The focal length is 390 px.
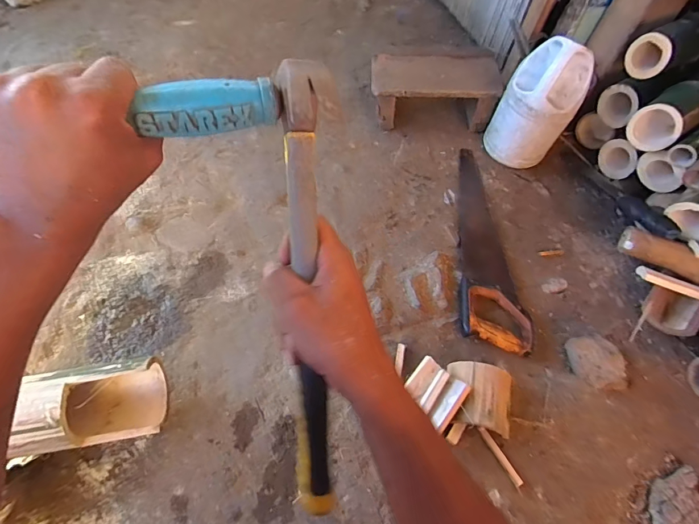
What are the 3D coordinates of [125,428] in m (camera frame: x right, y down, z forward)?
(-0.337, 0.252, 0.584)

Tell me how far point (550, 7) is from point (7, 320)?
1211 millimetres

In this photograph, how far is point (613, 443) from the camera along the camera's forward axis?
0.631 meters

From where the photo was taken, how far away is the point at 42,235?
0.701 feet

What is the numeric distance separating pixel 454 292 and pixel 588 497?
1.251ft

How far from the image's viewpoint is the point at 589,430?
638 millimetres

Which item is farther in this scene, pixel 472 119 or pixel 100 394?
pixel 472 119

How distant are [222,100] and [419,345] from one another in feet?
1.856

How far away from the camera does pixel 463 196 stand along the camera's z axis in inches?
35.92

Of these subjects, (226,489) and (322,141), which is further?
(322,141)

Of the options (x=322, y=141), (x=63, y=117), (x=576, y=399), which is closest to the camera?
(x=63, y=117)

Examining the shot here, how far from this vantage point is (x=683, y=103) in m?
0.806

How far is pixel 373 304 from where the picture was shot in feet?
2.390

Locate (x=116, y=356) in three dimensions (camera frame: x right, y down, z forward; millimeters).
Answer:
(-413, 167, 687)

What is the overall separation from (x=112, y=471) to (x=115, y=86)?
0.606 meters

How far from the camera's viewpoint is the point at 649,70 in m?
0.772

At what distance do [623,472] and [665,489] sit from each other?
0.175 feet

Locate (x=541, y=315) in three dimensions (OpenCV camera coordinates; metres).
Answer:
(0.380, 0.106, 0.767)

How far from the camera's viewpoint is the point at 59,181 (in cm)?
21.2

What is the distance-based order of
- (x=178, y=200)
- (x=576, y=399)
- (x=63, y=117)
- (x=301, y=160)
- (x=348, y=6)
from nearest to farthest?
(x=63, y=117), (x=301, y=160), (x=576, y=399), (x=178, y=200), (x=348, y=6)

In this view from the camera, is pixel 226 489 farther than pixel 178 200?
No

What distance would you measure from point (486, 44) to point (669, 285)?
88.0 cm

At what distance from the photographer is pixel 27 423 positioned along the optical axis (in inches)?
20.21
